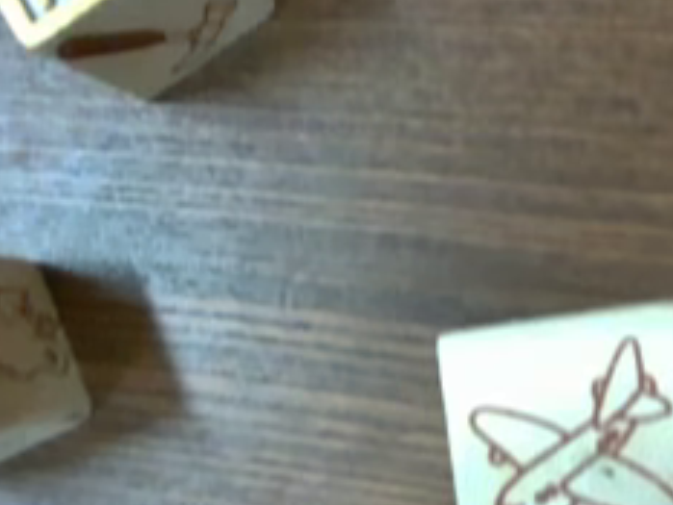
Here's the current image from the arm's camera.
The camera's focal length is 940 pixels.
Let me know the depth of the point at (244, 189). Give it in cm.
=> About 15.9cm from the camera.
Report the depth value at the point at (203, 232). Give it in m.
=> It's 0.160m away.
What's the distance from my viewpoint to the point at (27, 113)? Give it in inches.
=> Looks like 6.9in.
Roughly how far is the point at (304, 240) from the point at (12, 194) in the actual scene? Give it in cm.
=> It's about 5.5cm.
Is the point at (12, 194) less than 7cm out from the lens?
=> No
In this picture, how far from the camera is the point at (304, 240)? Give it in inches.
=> Close to 6.1in.
